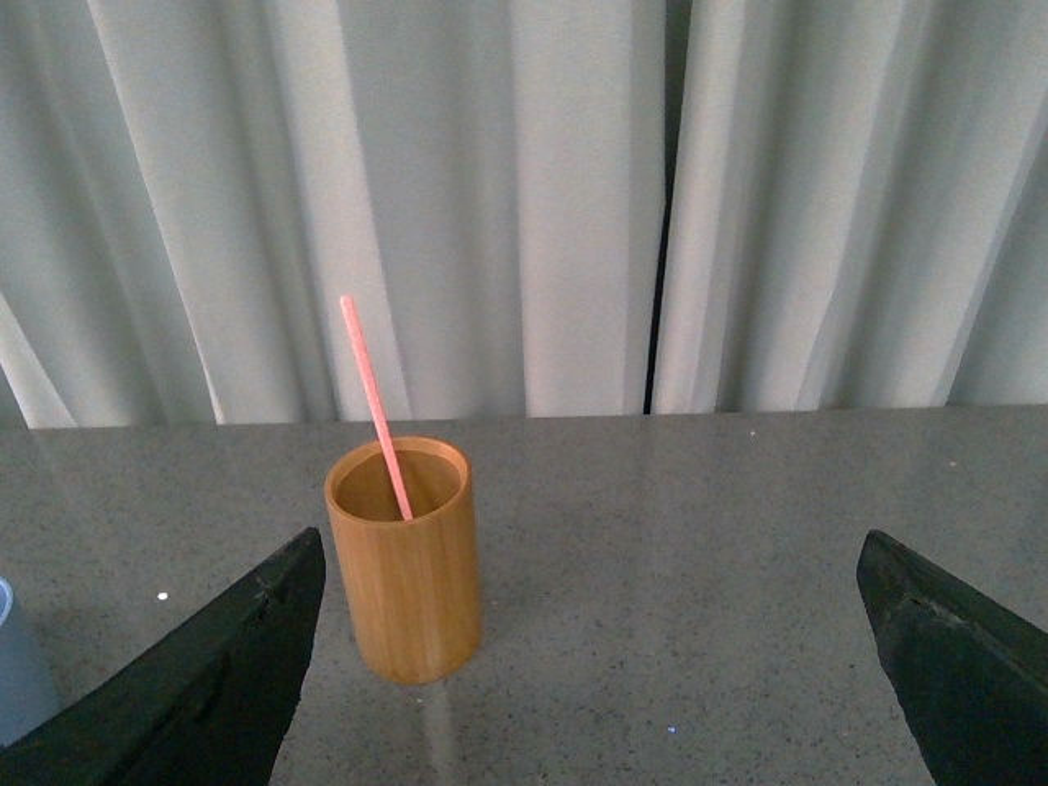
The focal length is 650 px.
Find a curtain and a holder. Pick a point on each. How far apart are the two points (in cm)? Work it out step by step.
Curtain: pixel (662, 213), depth ≈ 58.7 cm
Holder: pixel (405, 557), depth ≈ 34.0 cm
Difference in the image plane ≈ 31.2 cm
Depth difference = 58.7 - 34.0 = 24.7 cm
Distance = √(difference in the image plane² + depth difference²) = √(31.2² + 24.7²) = 39.8 cm
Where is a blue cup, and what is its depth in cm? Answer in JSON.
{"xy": [22, 680], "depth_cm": 33.6}
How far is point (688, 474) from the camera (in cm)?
58.1
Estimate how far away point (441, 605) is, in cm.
36.9
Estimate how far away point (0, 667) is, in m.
0.318
